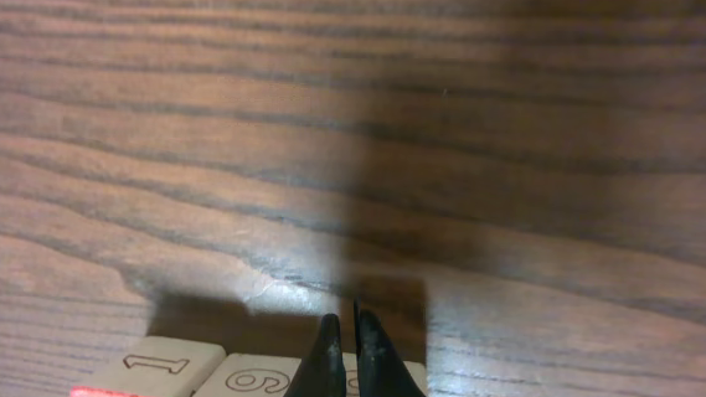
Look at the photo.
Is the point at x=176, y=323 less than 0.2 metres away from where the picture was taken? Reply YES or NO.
YES
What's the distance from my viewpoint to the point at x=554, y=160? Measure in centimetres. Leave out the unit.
10.8
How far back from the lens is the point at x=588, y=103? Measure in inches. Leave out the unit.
4.2
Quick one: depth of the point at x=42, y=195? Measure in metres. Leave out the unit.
0.129
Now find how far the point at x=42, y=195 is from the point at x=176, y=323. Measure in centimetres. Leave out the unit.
6.2
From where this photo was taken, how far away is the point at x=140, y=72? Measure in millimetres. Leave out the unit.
121
